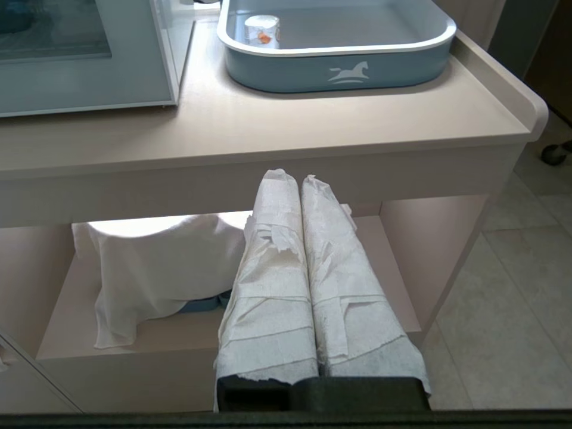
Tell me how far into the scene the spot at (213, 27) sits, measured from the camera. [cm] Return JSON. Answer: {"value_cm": 71.5}
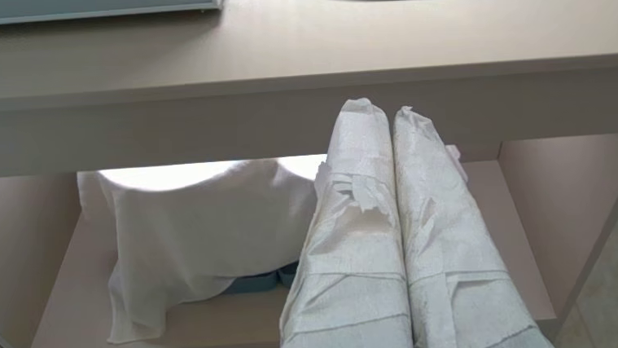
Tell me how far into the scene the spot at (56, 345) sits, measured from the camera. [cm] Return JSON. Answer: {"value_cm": 83.7}
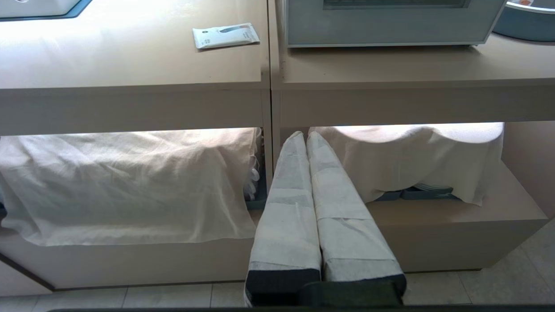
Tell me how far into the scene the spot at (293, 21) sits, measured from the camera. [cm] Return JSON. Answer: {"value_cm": 49.6}
